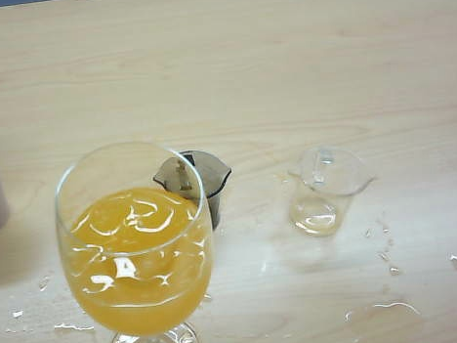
### Ignore everything else; how wide is the juice located at <139, 260> (meters)? Round it. Use a full sentence.
To grasp the juice located at <139, 260>, the gripper must open about 0.07 meters.

### How far off is the juice located at <139, 260> from whoever took this picture (meters)? Round it. Use a full sentence.
From the lens, the juice located at <139, 260> is about 0.20 meters away.

